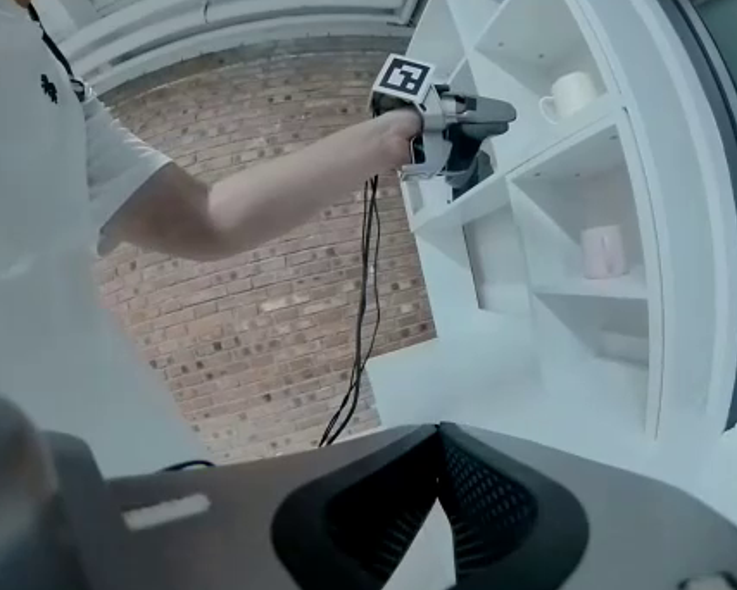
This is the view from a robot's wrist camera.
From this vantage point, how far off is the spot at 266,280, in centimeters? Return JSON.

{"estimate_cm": 124}

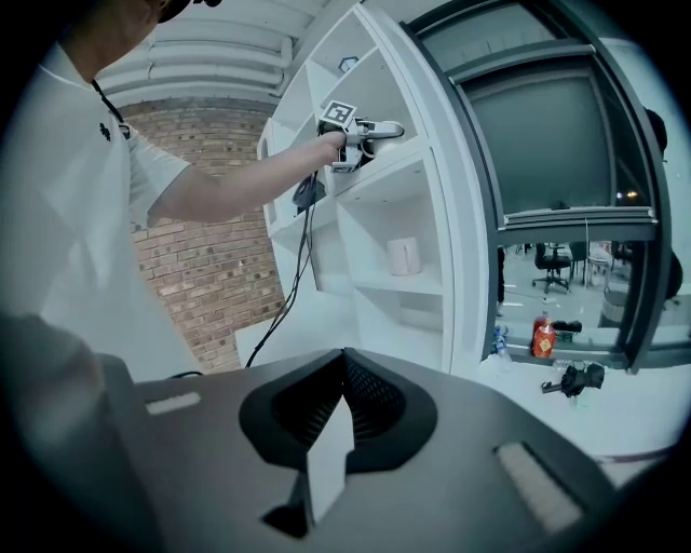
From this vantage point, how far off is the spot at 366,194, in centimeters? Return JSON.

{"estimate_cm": 42}

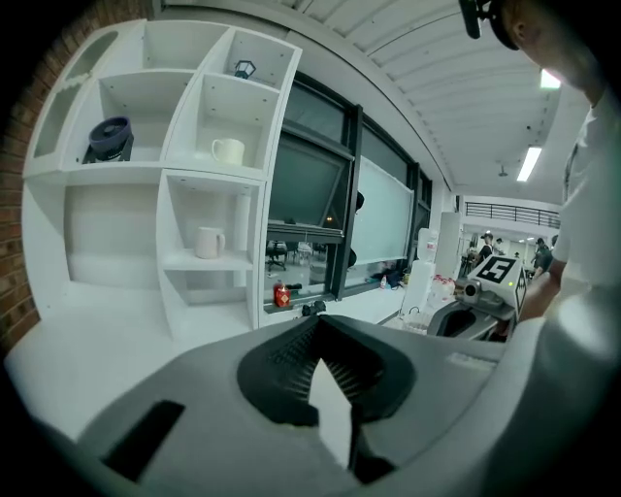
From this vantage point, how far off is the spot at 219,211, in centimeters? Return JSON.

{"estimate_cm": 54}

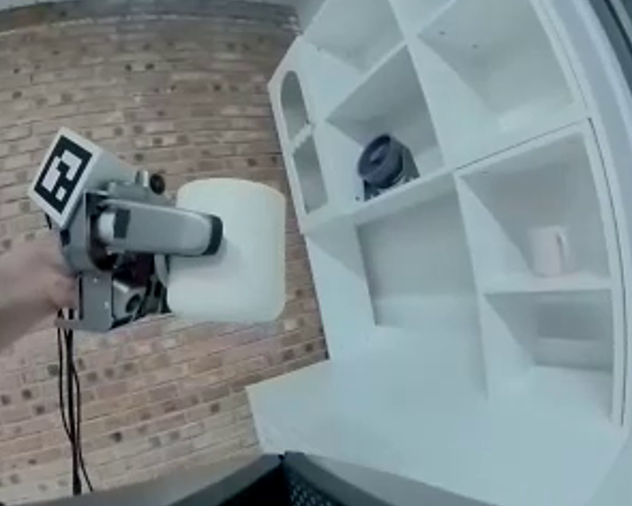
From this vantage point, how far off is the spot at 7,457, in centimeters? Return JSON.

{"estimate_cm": 72}

